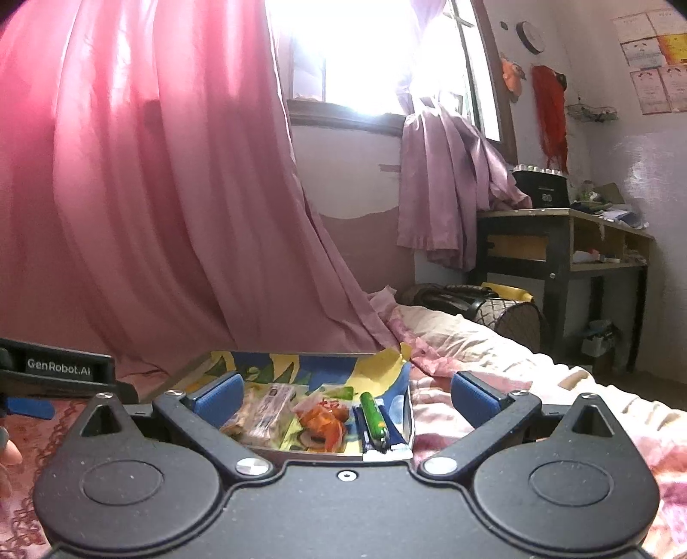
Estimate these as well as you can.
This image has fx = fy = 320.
pixel (79, 339) depth from viewpoint (inches) ... 20.2
depth reading for pixel (574, 336) (inches) ... 54.3
pixel (307, 334)-pixel (425, 386) closer to camera ... pixel (425, 386)
3D dist pixel (585, 291) to pixel (425, 386) (inches) ... 60.5
pixel (229, 353) distance from viewpoint (inches) ... 22.4
